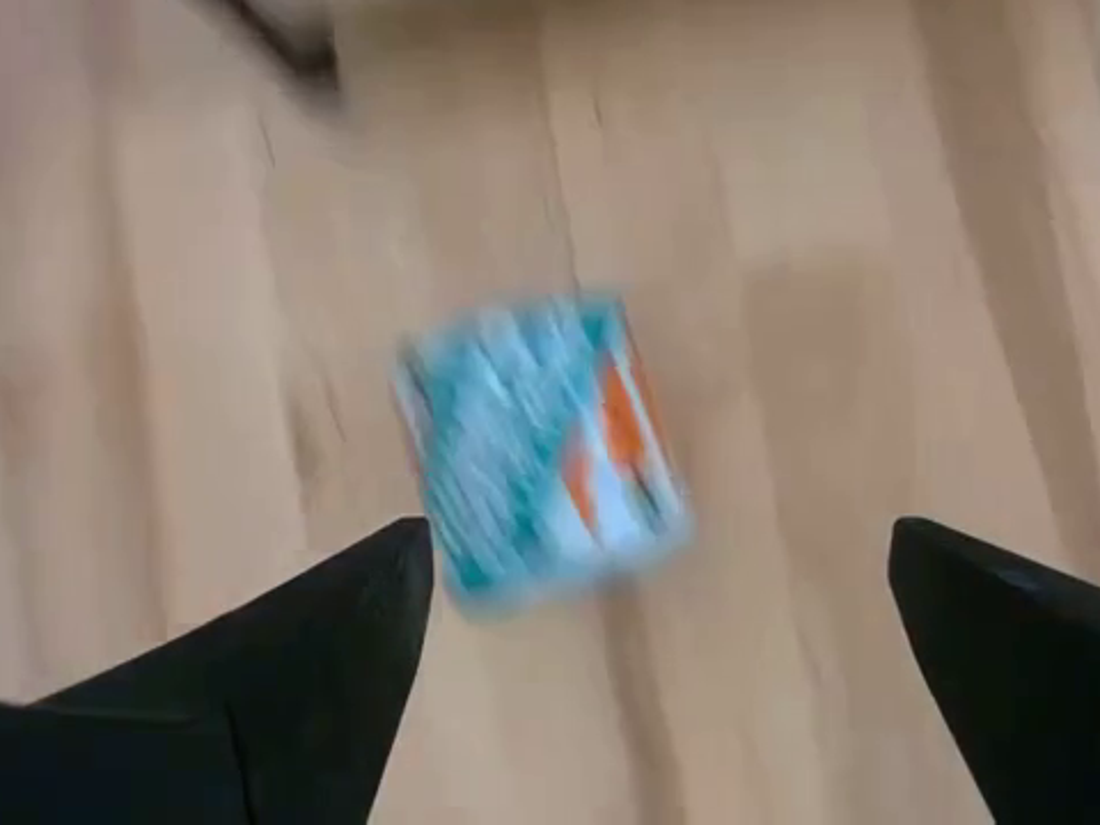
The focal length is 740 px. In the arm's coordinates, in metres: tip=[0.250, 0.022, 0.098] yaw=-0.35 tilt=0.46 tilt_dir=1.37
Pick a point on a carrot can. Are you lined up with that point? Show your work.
Carrot can: at (548, 480)
Where the gripper would land: (669, 529)
Offset right in the picture ≈ -0.024 m
Offset up in the picture ≈ 0.010 m
Picture right, in the arm's axes = (cos(yaw), sin(yaw)) = (cos(-0.35), sin(-0.35)) = (0.939, -0.343)
Picture up, in the arm's axes = (-sin(yaw), cos(yaw)) = (0.343, 0.939)
Move = offset right × picture right + offset up × picture up = -0.024 × (0.939, -0.343) + 0.010 × (0.343, 0.939) = (-0.019, 0.018) m
New position = tip + move = (0.250, 0.022) + (-0.019, 0.018) = (0.231, 0.040) m
Length of the move = √((-0.019)² + 0.018²) = 0.026 m
Lined up (within 0.02 m)? 0.026 ≥ 0.02, so no
